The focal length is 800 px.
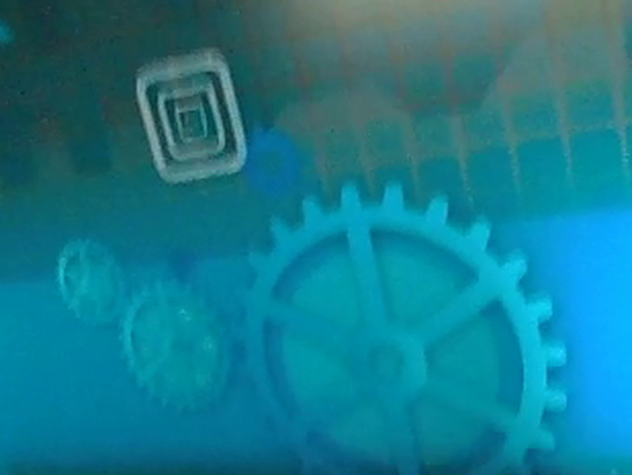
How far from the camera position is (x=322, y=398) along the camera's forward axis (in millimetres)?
675

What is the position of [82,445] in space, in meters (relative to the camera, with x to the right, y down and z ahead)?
(-0.233, 0.209, 0.817)

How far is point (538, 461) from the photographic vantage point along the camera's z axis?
0.598m

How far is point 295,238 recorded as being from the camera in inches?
25.47

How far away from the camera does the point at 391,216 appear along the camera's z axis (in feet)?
1.982

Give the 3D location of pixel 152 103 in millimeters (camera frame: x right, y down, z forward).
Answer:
(-132, -109, 674)

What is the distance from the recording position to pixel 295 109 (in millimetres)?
617

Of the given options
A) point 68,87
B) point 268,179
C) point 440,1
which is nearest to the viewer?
point 440,1

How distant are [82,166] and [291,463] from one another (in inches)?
12.53

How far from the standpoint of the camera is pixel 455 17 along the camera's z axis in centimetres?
54.5

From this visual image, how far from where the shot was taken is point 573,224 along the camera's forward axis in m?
0.542

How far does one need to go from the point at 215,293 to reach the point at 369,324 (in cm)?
14.2

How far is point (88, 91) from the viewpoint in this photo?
700mm

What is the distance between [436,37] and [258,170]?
17.9cm

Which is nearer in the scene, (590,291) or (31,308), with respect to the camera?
(590,291)

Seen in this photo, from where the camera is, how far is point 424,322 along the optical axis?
61.4cm

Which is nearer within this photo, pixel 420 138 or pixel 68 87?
pixel 420 138

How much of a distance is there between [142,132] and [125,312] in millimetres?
169

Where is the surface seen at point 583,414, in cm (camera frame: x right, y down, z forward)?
(19.8, 13.1, 57.2)

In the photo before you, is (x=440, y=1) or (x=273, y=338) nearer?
(x=440, y=1)

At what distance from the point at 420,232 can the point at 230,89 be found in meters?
0.187

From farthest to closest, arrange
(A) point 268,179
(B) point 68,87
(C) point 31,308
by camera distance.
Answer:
(C) point 31,308 → (B) point 68,87 → (A) point 268,179

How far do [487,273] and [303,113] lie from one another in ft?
0.602
